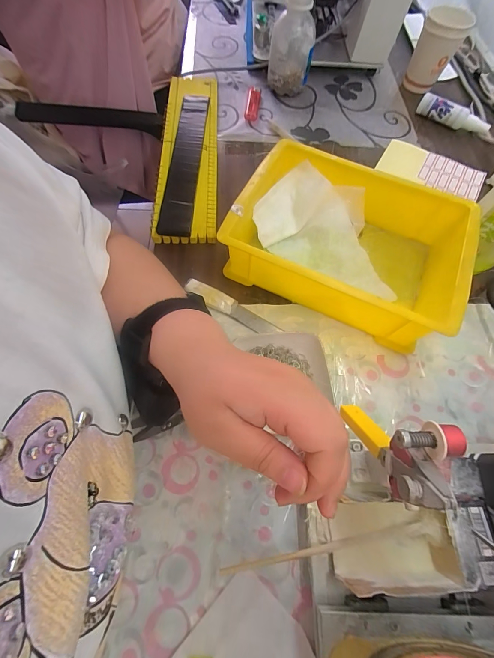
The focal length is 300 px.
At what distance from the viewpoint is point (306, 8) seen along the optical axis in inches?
16.26

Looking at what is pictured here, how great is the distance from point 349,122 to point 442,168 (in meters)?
0.165

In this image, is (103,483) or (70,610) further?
(103,483)

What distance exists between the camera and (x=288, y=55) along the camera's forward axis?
454 mm

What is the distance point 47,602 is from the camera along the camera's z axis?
0.166m

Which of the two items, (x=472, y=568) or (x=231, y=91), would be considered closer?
(x=472, y=568)

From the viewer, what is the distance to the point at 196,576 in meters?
0.252

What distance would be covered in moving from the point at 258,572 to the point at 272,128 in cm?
57.3

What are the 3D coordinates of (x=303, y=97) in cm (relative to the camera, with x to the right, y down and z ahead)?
(9.6, -40.2, 50.3)

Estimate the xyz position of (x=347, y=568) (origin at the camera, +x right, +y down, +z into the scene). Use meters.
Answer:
(0.075, 0.178, 0.236)

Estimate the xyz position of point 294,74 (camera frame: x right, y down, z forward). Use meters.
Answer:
(0.075, -0.412, 0.466)

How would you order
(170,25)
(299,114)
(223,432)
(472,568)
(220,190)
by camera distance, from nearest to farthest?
(223,432) < (472,568) < (220,190) < (299,114) < (170,25)

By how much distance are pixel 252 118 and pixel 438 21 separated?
317 mm

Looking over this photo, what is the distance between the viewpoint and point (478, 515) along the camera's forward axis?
225 millimetres

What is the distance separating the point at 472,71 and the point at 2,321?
0.844 meters

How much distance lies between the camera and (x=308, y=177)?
361 mm

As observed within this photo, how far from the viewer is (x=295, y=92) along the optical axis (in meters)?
0.493

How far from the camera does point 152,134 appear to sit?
57.7cm

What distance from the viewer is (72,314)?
212mm

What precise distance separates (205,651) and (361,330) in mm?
306

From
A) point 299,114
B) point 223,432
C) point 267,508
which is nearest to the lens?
point 223,432

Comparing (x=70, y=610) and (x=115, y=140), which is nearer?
(x=70, y=610)

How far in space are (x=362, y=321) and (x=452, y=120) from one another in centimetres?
42.4
